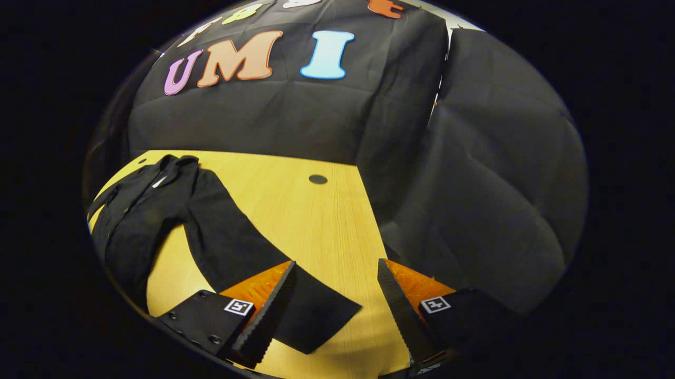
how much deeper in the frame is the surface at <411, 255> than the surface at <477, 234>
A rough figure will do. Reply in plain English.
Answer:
By about 319 mm.
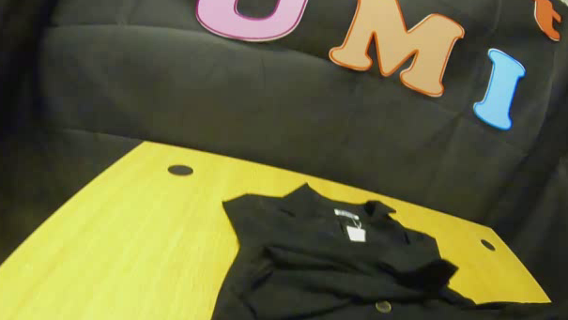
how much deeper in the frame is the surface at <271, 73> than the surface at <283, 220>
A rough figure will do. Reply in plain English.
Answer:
By about 251 mm.
